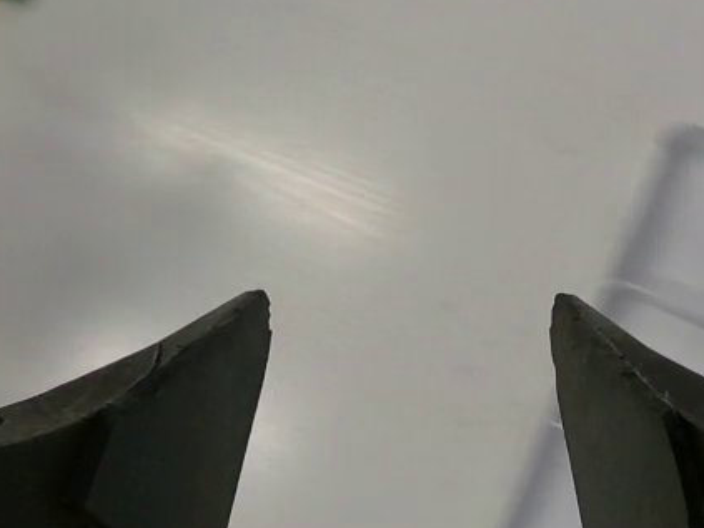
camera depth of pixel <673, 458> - 72 mm.
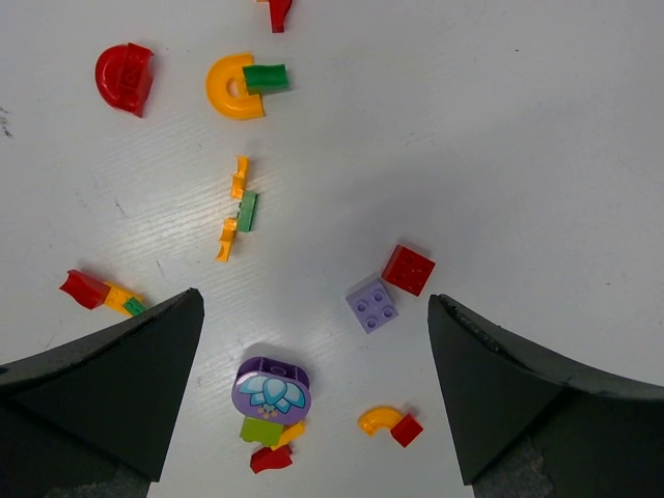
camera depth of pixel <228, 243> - 304 mm.
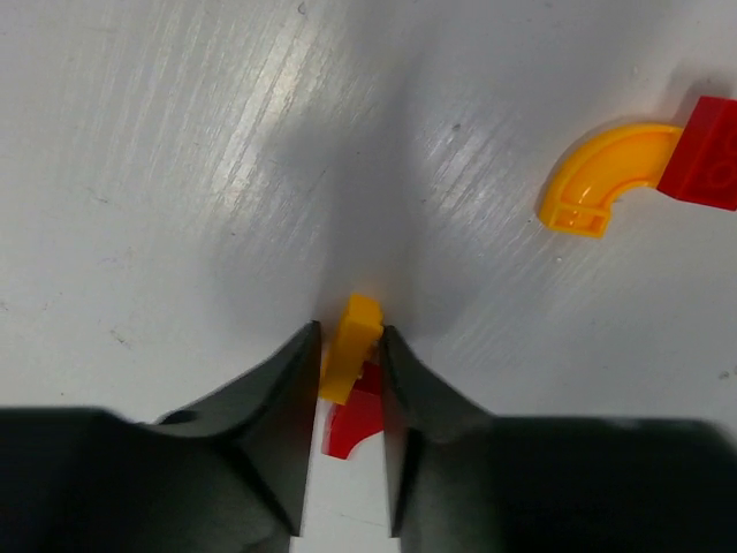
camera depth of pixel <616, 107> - 117 mm.
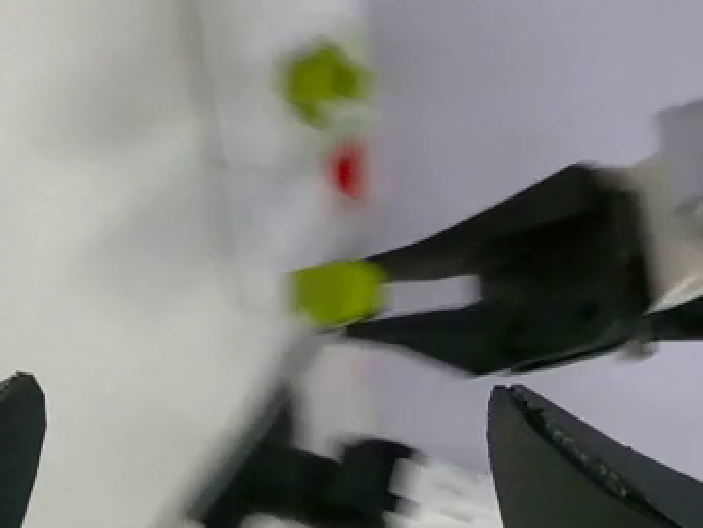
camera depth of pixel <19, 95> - 408 mm.
